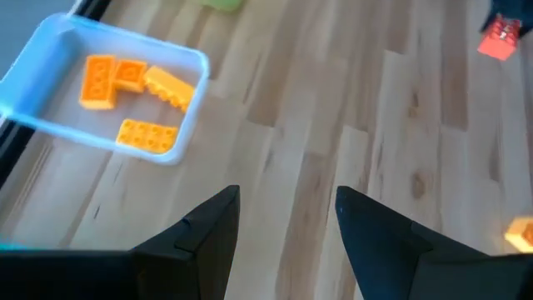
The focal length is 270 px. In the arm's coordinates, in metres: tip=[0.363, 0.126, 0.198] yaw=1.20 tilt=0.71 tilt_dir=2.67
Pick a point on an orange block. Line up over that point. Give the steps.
Orange block: pixel (98, 94)
Where the gripper would land: (262, 233)
Offset right in the image ≈ -0.194 m
Offset up in the image ≈ 0.152 m
Image right, in the arm's axes = (cos(yaw), sin(yaw)) = (cos(1.20), sin(1.20)) = (0.362, 0.932)
Image up, in the arm's axes = (-sin(yaw), cos(yaw)) = (-0.932, 0.362)
Move = offset right × image right + offset up × image up = -0.194 × (0.362, 0.932) + 0.152 × (-0.932, 0.362) = (-0.212, -0.126) m
Goal = tip + move = (0.363, 0.126) + (-0.212, -0.126) = (0.151, 0.000) m
Length of the move = √((-0.212)² + (-0.126)²) = 0.247 m
Lined up to begin with (within 0.02 m)? 0.247 ≥ 0.02, so no
